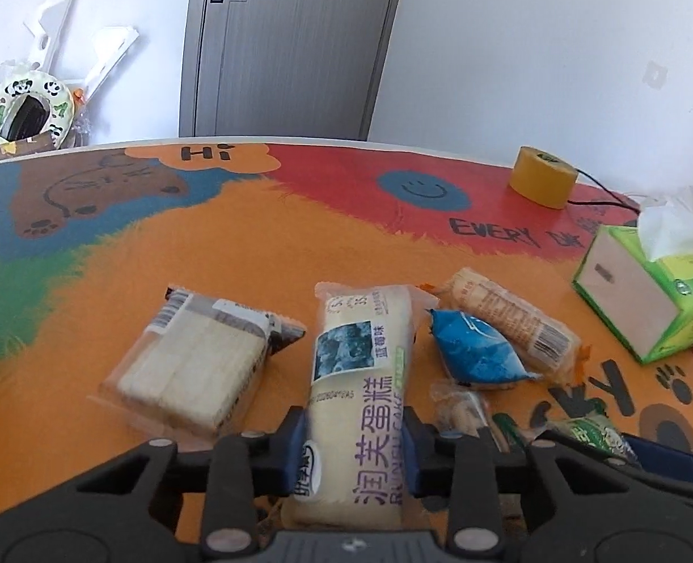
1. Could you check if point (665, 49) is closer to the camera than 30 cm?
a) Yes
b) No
b
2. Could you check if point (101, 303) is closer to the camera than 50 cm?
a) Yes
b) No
a
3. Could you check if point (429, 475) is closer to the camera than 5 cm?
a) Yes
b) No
b
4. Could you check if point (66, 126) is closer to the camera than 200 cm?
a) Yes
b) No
a
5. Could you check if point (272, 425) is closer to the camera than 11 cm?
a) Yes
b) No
b
